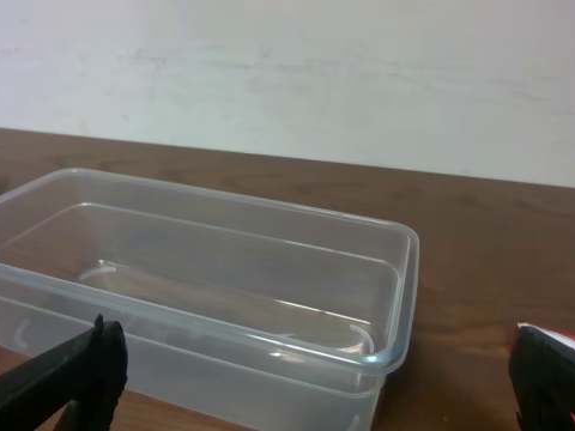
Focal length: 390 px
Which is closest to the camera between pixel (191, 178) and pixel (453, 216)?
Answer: Pixel (453, 216).
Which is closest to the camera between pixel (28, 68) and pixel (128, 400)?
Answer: Pixel (128, 400).
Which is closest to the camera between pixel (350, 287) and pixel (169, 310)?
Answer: Pixel (169, 310).
